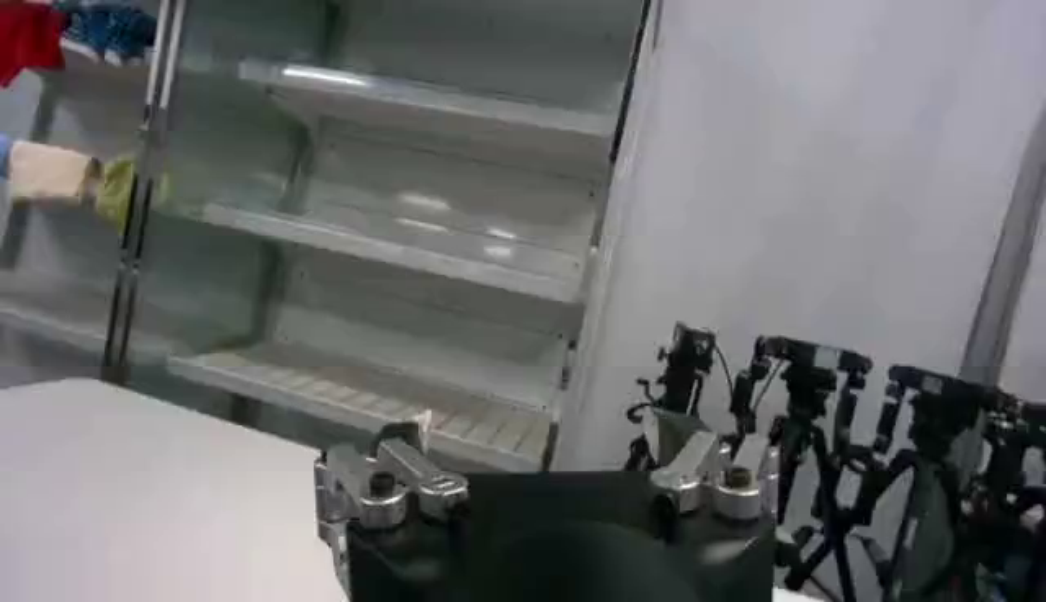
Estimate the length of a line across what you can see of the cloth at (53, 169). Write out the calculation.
Real size ≈ 13.4 cm
Opposite edges: (52, 202), (55, 148)
Apparent size = sqrt((55 - 52)^2 + (202 - 148)^2) = 54 px
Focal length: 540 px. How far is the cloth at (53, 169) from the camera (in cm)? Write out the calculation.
Depth = focal length * real size / apparent size = 540 * 13.4 / 54 = 134.0 cm
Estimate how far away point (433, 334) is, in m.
1.528
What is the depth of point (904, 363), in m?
1.534
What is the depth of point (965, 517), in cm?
101.1
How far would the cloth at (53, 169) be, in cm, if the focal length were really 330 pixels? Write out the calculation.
Depth = focal length * real size / apparent size = 330 * 13.4 / 54 = 81.9 cm
